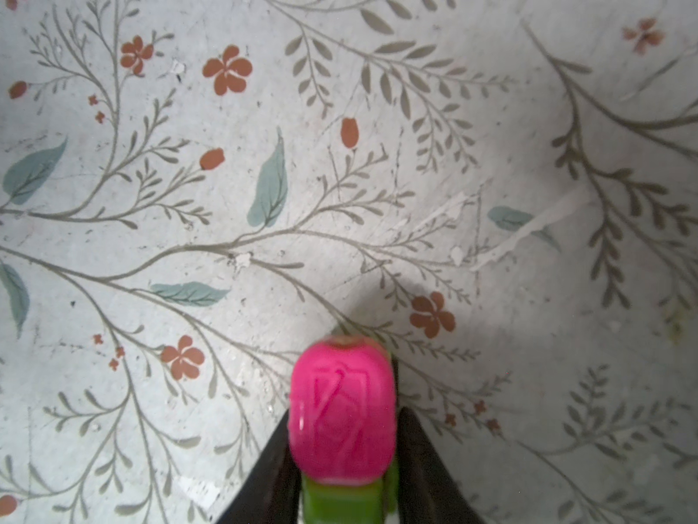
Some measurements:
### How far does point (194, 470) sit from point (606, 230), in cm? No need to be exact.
16 centimetres

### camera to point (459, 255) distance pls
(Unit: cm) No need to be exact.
9 centimetres

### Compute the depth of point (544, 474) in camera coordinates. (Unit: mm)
93 millimetres

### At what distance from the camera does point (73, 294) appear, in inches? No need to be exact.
4 inches

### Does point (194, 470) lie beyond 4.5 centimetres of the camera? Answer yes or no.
Yes

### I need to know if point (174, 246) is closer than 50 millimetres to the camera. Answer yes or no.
No

